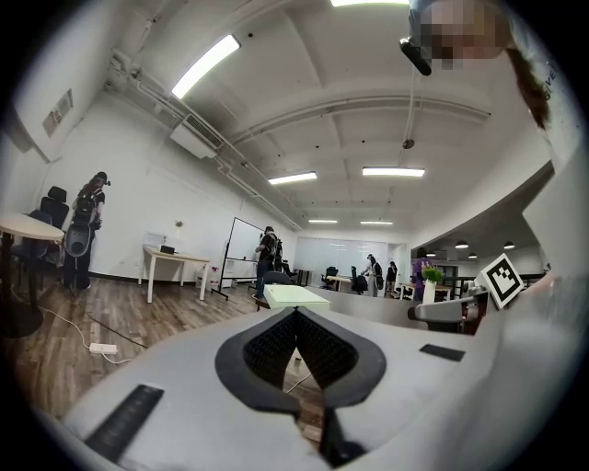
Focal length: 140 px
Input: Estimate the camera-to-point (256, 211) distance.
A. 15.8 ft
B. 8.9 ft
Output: A.
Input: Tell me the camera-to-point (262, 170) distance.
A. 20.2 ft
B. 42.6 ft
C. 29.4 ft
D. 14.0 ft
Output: D.
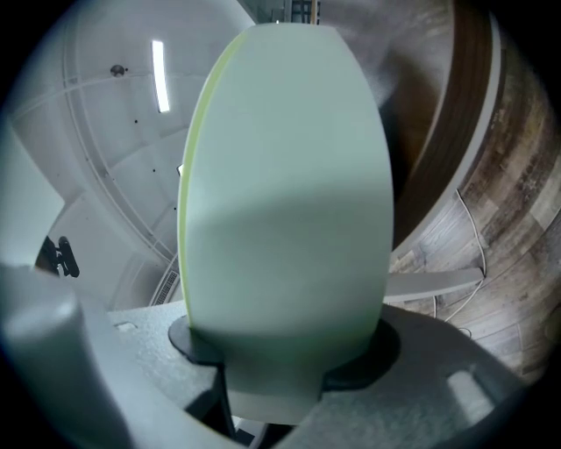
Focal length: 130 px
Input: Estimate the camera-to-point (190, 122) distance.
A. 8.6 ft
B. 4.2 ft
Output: A.
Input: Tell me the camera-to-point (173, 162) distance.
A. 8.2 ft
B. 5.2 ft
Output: A.
